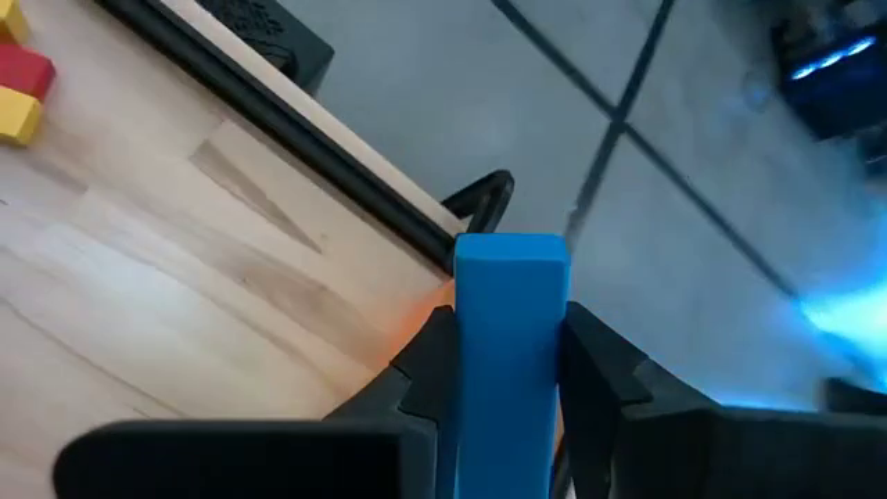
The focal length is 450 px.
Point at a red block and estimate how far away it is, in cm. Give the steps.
Pixel: (25, 68)
Endpoints: (16, 91), (31, 51)
Apparent span = √((31 - 16)² + (91 - 51)²) = 43 px
Physical span ≈ 2.4 cm
Depth = focal length × physical span / apparent span = 450 × 2.4 / 43 = 25.1 cm
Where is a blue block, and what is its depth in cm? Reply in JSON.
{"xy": [513, 265], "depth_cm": 9.5}
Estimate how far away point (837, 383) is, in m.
2.334
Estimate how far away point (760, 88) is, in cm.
258.2
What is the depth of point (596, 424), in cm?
7.0
